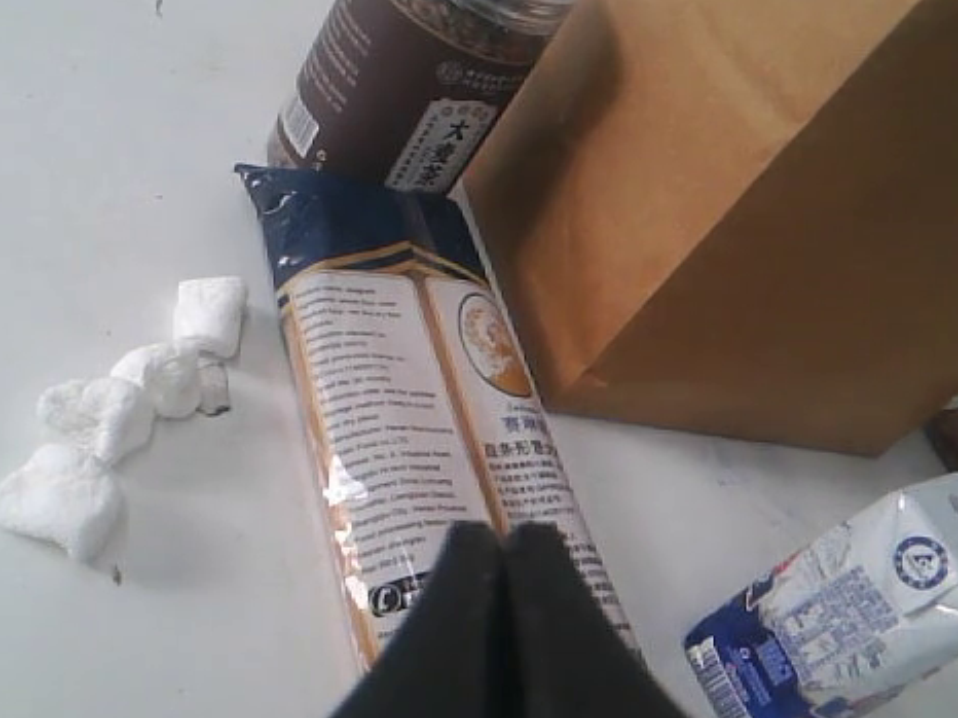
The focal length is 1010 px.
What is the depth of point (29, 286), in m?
0.303
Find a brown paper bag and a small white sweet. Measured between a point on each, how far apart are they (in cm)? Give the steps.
Brown paper bag: pixel (817, 161), depth ~ 29.6 cm
Small white sweet: pixel (60, 500), depth ~ 25.0 cm
Gap in the image plane ~ 22.0 cm
Depth gap = 29.6 - 25.0 = 4.6 cm
Straight-line distance = sqrt(gap in the image plane**2 + depth gap**2) = sqrt(22.0**2 + 4.6**2) = 22.5 cm
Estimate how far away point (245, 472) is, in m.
0.300
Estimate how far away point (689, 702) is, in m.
0.328
